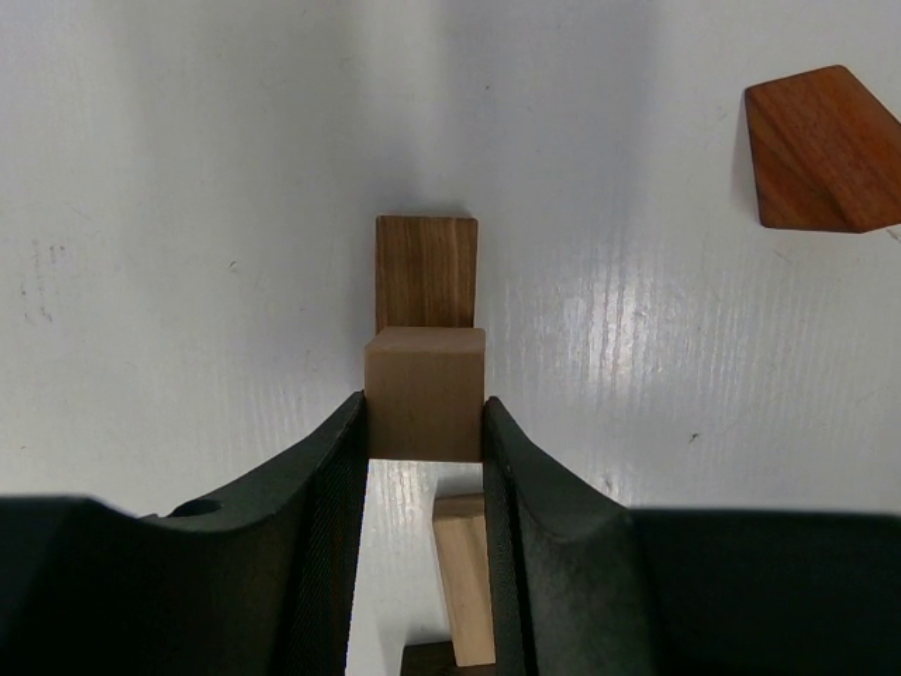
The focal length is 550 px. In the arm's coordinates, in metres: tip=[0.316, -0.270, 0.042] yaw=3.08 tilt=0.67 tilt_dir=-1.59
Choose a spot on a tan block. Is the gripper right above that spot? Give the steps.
Tan block: pixel (424, 387)
Spot straight below the gripper: (426, 406)
Offset right in the image: about 0.001 m
Offset up in the image: about 0.008 m
Image right, in the arm's axes = (cos(yaw), sin(yaw)) = (cos(3.08), sin(3.08)) = (-0.998, 0.062)
Image up, in the arm's axes = (-sin(yaw), cos(yaw)) = (-0.062, -0.998)
Move = offset right * image right + offset up * image up = 0.001 * (-0.998, 0.062) + 0.008 * (-0.062, -0.998) = (-0.001, -0.008) m
Goal = tip + move = (0.316, -0.270) + (-0.001, -0.008) = (0.315, -0.278) m
Distance to move = sqrt((-0.001)^2 + (-0.008)^2) = 0.008 m
Lined up (within 0.02 m)? 0.008 < 0.02, so yes
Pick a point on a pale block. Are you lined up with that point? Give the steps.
Pale block: pixel (465, 578)
Spot straight below the gripper: (426, 406)
Offset right in the image: about 0.011 m
Offset up in the image: about -0.068 m
Image right, in the arm's axes = (cos(yaw), sin(yaw)) = (cos(3.08), sin(3.08)) = (-0.998, 0.062)
Image up, in the arm's axes = (-sin(yaw), cos(yaw)) = (-0.062, -0.998)
Move = offset right * image right + offset up * image up = 0.011 * (-0.998, 0.062) + (-0.068) * (-0.062, -0.998) = (-0.007, 0.069) m
Goal = tip + move = (0.316, -0.270) + (-0.007, 0.069) = (0.309, -0.201) m
Distance to move = sqrt((-0.007)^2 + 0.069^2) = 0.069 m
Lined up (within 0.02 m)? 0.069 >= 0.02, so no
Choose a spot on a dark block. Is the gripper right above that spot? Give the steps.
Dark block: pixel (425, 269)
Spot straight below the gripper: (426, 406)
Offset right in the image: about -0.001 m
Offset up in the image: about 0.035 m
Image right, in the arm's axes = (cos(yaw), sin(yaw)) = (cos(3.08), sin(3.08)) = (-0.998, 0.062)
Image up, in the arm's axes = (-sin(yaw), cos(yaw)) = (-0.062, -0.998)
Move = offset right * image right + offset up * image up = -0.001 * (-0.998, 0.062) + 0.035 * (-0.062, -0.998) = (-0.001, -0.035) m
Goal = tip + move = (0.316, -0.270) + (-0.001, -0.035) = (0.315, -0.305) m
Distance to move = sqrt((-0.001)^2 + (-0.035)^2) = 0.035 m
Lined up (within 0.02 m)? 0.035 >= 0.02, so no
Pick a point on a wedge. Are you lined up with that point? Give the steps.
Wedge: pixel (824, 148)
Spot straight below the gripper: (426, 406)
Offset right in the image: about 0.105 m
Offset up in the image: about 0.069 m
Image right, in the arm's axes = (cos(yaw), sin(yaw)) = (cos(3.08), sin(3.08)) = (-0.998, 0.062)
Image up, in the arm's axes = (-sin(yaw), cos(yaw)) = (-0.062, -0.998)
Move = offset right * image right + offset up * image up = 0.105 * (-0.998, 0.062) + 0.069 * (-0.062, -0.998) = (-0.109, -0.062) m
Goal = tip + move = (0.316, -0.270) + (-0.109, -0.062) = (0.207, -0.332) m
Distance to move = sqrt((-0.109)^2 + (-0.062)^2) = 0.125 m
Lined up (within 0.02 m)? 0.125 >= 0.02, so no
